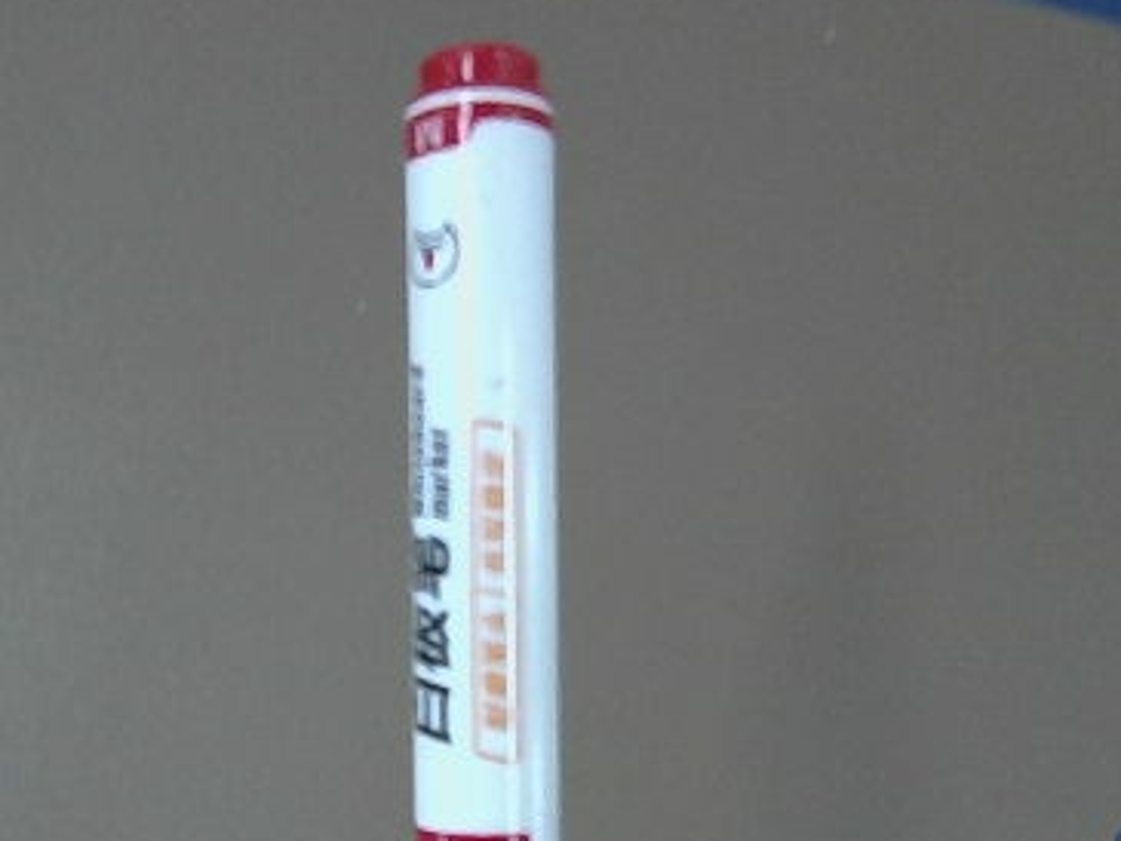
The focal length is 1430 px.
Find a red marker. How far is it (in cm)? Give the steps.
Position in the image: (477, 121)
Edges: (414, 675), (556, 673)
Apparent size = sqrt((556 - 414)^2 + (675 - 673)^2) = 142 px
True size ≈ 1.3 cm
Depth = focal length * true size / apparent size = 1430 * 1.3 / 142 = 13.1 cm
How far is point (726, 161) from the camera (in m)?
0.288
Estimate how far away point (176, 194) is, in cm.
31.2
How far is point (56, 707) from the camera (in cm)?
36.3
